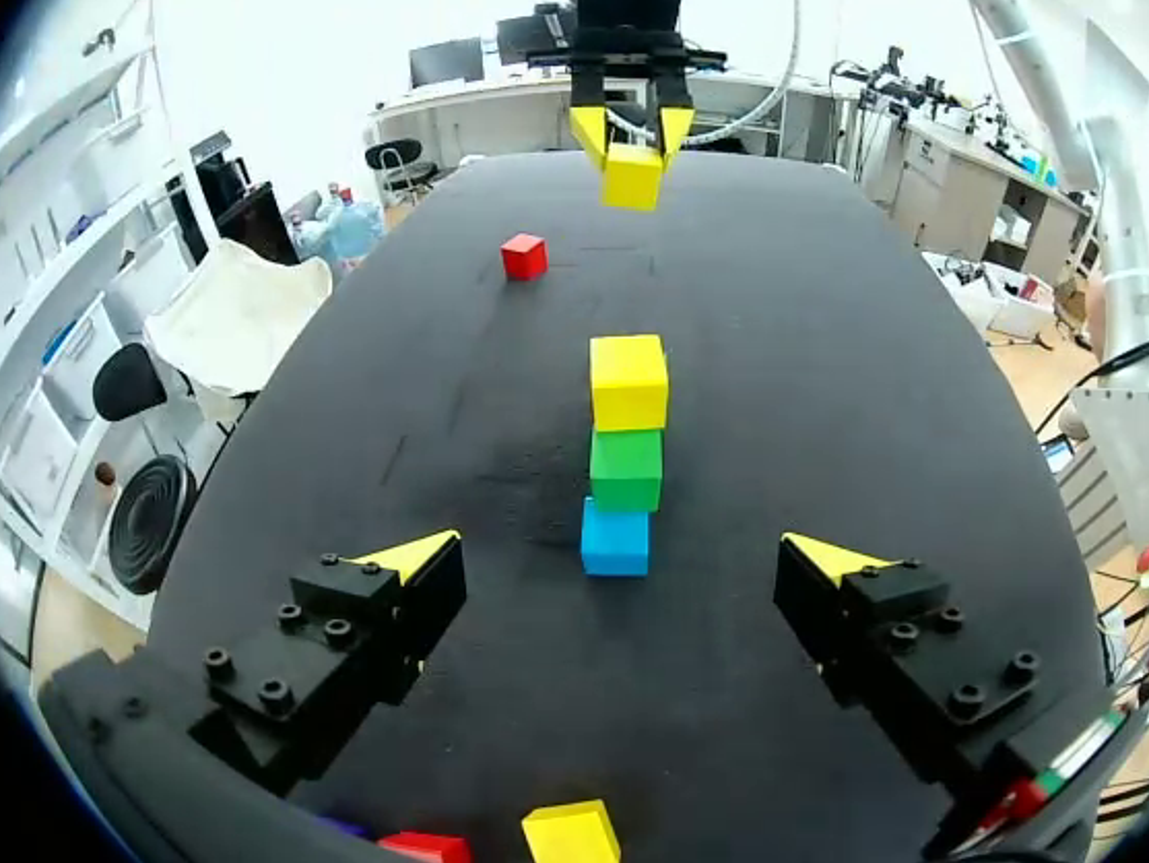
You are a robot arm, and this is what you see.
Question: For the plain yellow cube at (x=628, y=366) to reach the end blue cube at (x=613, y=537), which vertical direction in the image does it need to move?
Options: up | down
Answer: down

Question: Is the plain yellow cube at (x=628, y=366) more than 0.08 metres wide from edge to edge?
Options: Yes | No
Answer: No

Question: Is the end blue cube at (x=613, y=537) over 0.05 metres wide?
Options: Yes | No
Answer: No

Question: if the fingers only open to 0.01 metres, is the green cube at (x=624, y=459) narrow enough for them?
Options: Yes | No
Answer: No

